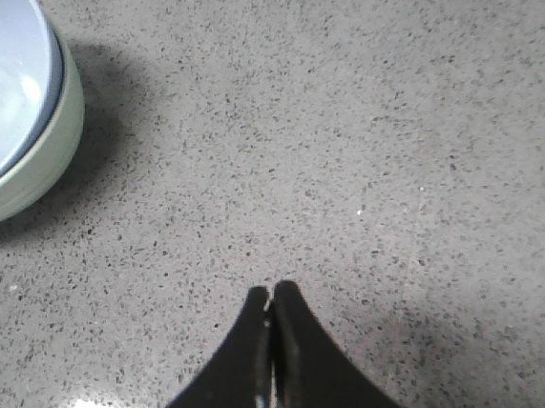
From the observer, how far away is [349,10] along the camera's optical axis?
0.960 feet

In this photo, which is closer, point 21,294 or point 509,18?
point 21,294

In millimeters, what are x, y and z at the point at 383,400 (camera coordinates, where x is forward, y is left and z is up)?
(67, -16, -28)

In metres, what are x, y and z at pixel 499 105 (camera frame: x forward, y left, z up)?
(0.254, -0.122, 0.053)

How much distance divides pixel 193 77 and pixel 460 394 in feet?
0.720

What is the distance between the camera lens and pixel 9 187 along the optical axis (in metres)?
0.209

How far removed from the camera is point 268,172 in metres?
0.255

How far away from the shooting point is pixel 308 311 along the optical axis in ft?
0.320

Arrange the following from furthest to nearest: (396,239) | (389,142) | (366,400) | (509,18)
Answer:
(509,18), (389,142), (396,239), (366,400)

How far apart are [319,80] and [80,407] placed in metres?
0.209

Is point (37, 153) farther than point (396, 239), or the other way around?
point (396, 239)

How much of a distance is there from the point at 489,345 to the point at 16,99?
273 millimetres

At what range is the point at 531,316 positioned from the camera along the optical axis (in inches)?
8.31

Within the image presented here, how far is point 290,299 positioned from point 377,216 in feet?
0.472

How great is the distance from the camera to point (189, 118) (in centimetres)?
27.5

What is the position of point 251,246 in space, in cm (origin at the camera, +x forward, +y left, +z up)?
(23.9, 1.1, -2.2)

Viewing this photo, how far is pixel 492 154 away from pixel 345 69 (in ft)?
0.308

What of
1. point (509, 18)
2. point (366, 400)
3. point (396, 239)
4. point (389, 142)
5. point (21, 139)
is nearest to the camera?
point (366, 400)

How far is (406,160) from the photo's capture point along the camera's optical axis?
0.813 ft

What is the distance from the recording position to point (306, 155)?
25.6 cm

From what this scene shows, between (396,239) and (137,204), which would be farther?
(137,204)

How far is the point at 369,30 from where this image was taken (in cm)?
28.5

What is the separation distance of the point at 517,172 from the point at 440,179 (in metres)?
0.037
